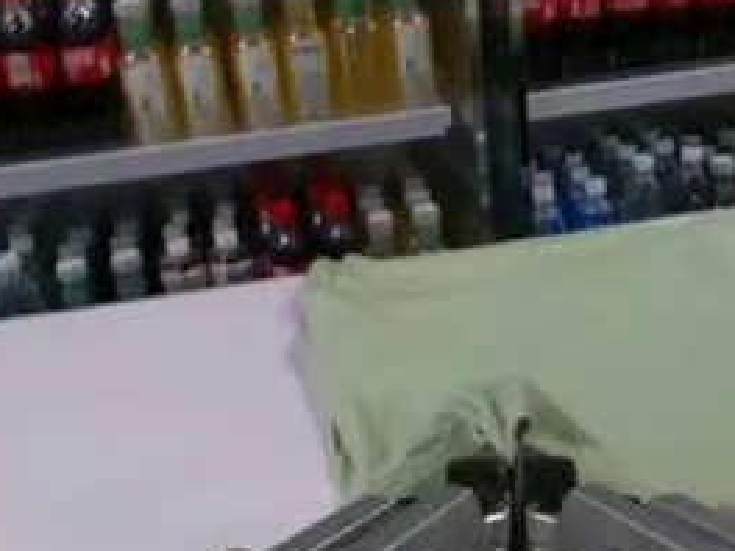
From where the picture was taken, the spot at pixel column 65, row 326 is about 0.57 m away.
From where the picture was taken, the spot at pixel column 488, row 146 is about 1.22 m away.
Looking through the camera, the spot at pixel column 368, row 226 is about 1.34 m away.
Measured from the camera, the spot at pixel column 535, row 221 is 1.36 m away.
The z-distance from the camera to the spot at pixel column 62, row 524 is 0.39 m.
